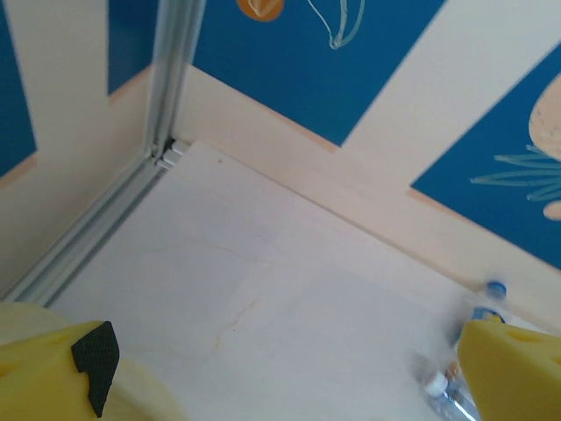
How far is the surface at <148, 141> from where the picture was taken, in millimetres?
Approximately 570 mm
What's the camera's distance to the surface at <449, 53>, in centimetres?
Approximately 39.1 cm
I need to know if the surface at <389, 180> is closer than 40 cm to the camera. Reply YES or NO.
NO
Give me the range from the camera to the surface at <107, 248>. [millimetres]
Approximately 426 mm
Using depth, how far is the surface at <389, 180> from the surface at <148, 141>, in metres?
Approximately 0.396 m
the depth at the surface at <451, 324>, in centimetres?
Approximately 57.4 cm
